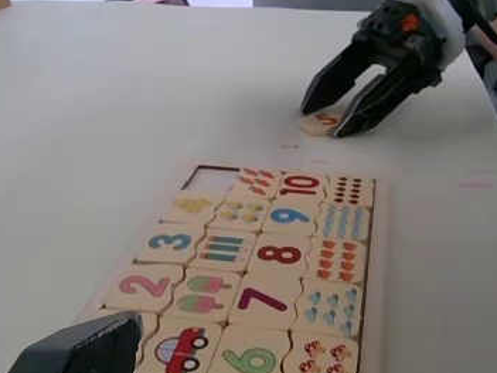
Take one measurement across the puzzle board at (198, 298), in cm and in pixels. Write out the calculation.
True size ≈ 12.5 cm
Endpoints: (98, 292), (381, 309)
Size in the image = √((381 − 98)² + (309 − 292)²) = 284 px
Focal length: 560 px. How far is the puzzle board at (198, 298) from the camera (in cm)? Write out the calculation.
Distance = focal length × true size ÷ size in the image = 560 × 12.5 ÷ 284 = 24.6 cm
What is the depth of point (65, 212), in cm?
31.0
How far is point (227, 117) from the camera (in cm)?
43.3
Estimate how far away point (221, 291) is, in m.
0.248
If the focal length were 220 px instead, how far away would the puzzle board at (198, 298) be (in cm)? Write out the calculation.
Distance = focal length × true size ÷ size in the image = 220 × 12.5 ÷ 284 = 9.7 cm
